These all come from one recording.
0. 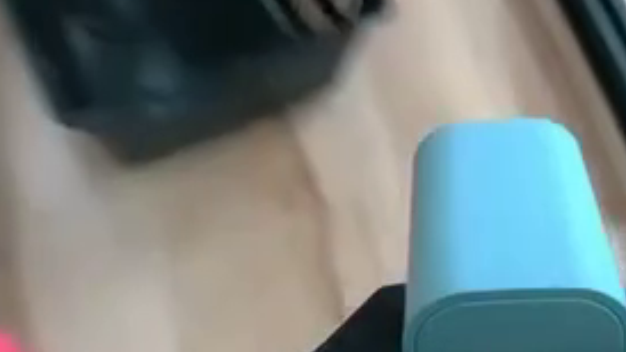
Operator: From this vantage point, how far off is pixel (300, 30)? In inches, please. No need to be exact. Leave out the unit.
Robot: 12
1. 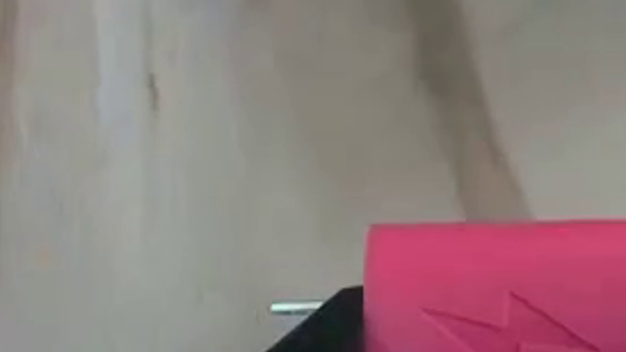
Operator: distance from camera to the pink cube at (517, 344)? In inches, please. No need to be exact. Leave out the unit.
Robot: 4
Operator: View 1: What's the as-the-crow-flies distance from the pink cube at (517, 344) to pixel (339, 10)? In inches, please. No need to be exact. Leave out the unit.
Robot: 4
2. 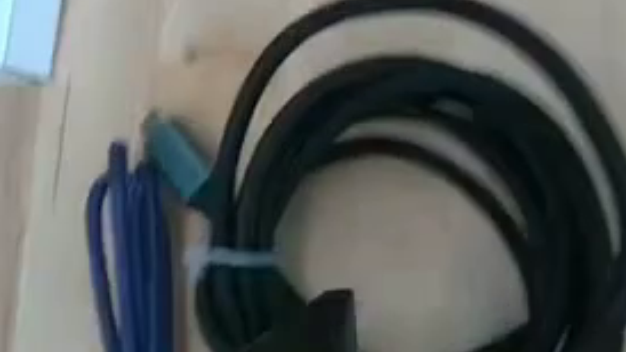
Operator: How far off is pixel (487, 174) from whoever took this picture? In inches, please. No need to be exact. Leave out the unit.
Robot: 6
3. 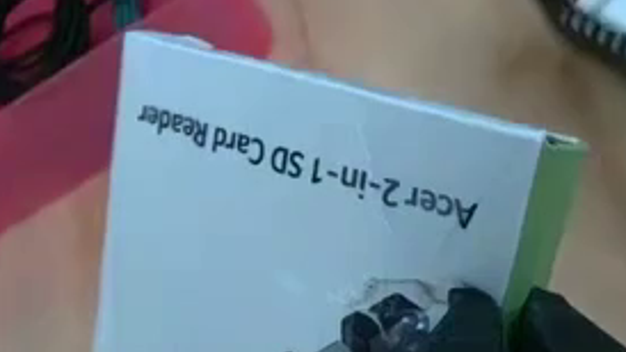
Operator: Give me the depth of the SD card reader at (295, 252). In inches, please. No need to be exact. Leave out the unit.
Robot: 5
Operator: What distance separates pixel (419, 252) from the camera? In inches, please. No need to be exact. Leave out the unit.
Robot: 4
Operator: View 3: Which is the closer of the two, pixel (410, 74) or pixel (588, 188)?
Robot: pixel (588, 188)
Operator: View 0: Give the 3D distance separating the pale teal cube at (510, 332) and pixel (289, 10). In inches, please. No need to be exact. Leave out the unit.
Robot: 10
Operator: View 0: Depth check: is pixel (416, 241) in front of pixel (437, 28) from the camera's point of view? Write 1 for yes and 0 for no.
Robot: 1
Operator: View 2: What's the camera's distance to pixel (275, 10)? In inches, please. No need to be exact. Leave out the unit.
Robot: 7
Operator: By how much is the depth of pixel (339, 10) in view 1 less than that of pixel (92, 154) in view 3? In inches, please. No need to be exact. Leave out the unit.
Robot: 9
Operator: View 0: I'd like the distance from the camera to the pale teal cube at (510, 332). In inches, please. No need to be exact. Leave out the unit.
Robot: 3
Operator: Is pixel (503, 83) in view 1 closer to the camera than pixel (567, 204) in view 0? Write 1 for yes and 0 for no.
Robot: 0
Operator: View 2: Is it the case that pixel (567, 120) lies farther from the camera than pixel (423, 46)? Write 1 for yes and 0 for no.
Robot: 0
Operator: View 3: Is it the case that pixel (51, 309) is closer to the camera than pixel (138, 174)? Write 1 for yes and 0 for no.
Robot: 0
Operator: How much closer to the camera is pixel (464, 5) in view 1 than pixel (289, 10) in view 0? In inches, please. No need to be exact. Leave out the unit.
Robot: 6
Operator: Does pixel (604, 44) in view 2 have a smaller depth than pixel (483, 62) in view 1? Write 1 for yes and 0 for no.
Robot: 1
